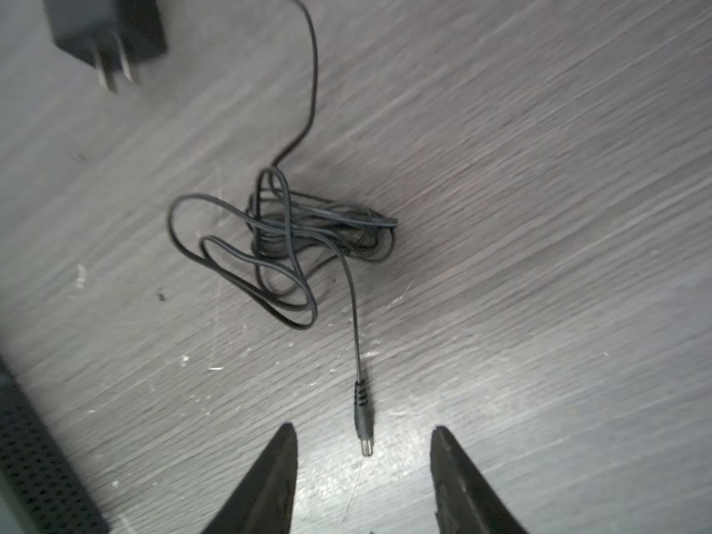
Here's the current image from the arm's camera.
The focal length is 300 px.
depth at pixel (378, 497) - 14.7 centimeters.
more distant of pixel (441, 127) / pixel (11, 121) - Pixel (11, 121).
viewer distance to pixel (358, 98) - 13.3 centimeters.
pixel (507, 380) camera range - 13.1 centimeters.
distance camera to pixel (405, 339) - 13.8 centimeters.
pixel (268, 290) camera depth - 14.8 centimeters.
